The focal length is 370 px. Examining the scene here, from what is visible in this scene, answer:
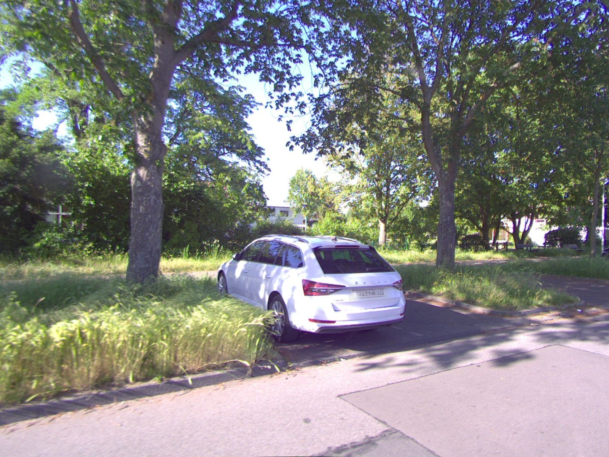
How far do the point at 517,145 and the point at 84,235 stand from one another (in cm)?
1572

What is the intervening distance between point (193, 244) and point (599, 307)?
1356cm

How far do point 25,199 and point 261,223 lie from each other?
32.2ft

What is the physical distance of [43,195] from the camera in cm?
1496

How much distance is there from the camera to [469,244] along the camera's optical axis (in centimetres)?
2580

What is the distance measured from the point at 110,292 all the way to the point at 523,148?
12688mm

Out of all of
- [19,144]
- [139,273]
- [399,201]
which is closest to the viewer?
[139,273]

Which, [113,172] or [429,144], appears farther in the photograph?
[113,172]

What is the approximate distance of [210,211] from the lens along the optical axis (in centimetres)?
1593

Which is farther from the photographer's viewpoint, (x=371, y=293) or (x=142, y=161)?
(x=142, y=161)

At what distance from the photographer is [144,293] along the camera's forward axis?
597cm

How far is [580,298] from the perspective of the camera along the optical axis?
9250 mm

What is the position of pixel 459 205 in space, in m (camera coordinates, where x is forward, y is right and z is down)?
(28.39, 11.75, -1.66)

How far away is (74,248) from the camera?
13.6m

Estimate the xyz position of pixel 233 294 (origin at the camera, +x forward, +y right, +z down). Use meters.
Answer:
(7.24, -1.38, 1.23)

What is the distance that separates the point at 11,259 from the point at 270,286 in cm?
1160

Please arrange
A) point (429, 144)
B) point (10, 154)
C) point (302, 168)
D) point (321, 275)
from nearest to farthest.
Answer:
point (321, 275) → point (429, 144) → point (10, 154) → point (302, 168)

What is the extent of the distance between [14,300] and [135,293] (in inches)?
62.8

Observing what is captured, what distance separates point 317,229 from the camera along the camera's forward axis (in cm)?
2006

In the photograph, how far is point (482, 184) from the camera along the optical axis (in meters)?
22.9

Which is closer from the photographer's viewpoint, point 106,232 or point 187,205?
point 106,232

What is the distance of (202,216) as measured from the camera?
16.2m

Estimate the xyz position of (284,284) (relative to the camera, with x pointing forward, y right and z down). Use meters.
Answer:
(5.29, -0.28, 0.76)
